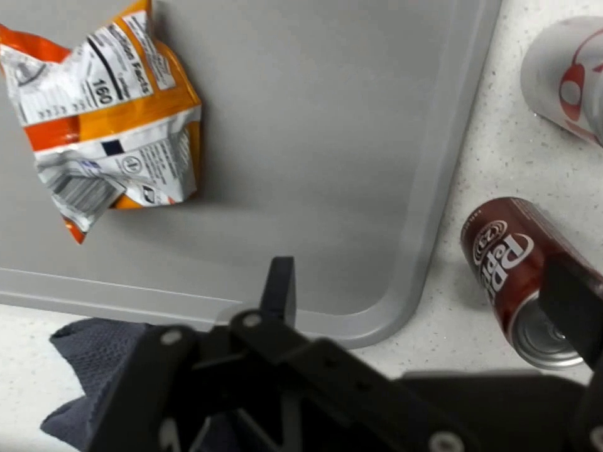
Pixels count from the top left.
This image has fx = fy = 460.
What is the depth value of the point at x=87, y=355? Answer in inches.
approx. 15 inches
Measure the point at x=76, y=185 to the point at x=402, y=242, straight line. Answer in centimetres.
approx. 20 centimetres
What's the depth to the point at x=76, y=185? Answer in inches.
approx. 10 inches
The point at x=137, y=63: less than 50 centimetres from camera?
yes
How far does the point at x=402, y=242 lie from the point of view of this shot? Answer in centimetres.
approx. 32 centimetres
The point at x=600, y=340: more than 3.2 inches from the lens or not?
yes
